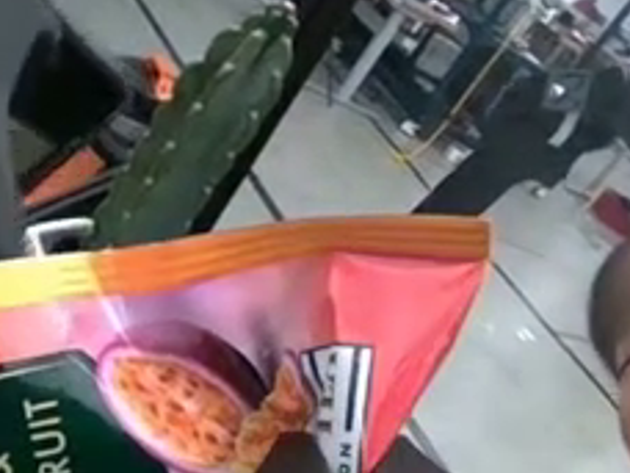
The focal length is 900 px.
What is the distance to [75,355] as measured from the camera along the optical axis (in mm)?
102

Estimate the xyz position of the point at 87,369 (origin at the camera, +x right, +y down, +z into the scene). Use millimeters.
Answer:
(-27, 15, 102)

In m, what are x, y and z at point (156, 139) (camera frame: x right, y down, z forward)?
(-0.107, -0.063, 0.603)

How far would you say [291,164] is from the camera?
441.2 cm

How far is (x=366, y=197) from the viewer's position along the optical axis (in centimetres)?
467.3

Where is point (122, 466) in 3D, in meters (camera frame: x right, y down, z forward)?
(-0.022, 0.027, 0.101)

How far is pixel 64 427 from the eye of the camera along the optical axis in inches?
3.93

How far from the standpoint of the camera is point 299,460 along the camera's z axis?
94 mm

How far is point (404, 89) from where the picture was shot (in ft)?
18.255

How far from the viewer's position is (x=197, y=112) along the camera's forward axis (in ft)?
1.920

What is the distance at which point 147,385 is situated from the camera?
0.103 metres

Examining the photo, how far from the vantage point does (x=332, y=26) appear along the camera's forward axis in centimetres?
71.5
